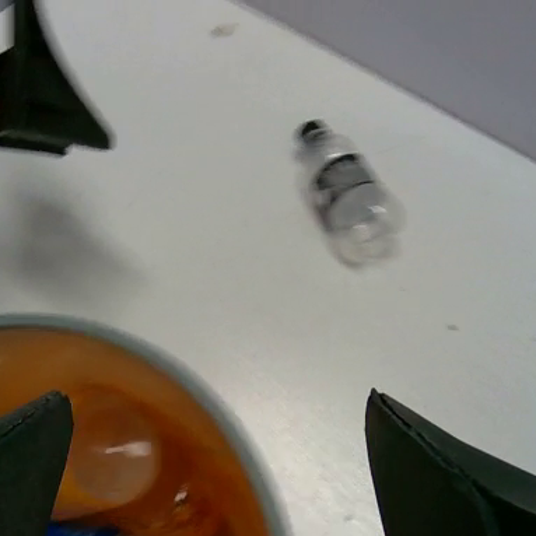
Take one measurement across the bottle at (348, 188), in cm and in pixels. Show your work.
Actual span: about 15.4 cm
Endpoints: (317, 120), (380, 256)
Apparent span = sqrt((380 - 317)^2 + (256 - 120)^2) = 150 px
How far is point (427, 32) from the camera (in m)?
0.552
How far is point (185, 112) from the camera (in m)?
0.631
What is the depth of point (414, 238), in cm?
54.1
